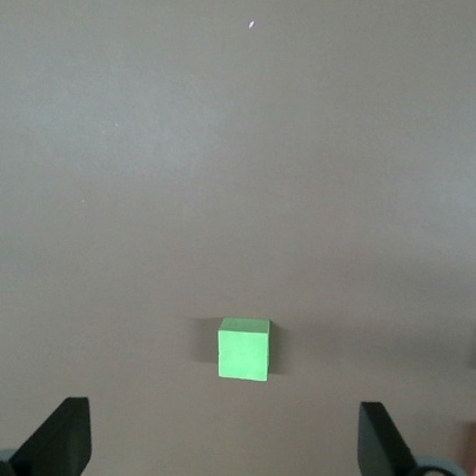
Along the gripper's pointing direction, how far is the fingertip plane from the green cube in centimetres? Digits only. Answer: 37.5
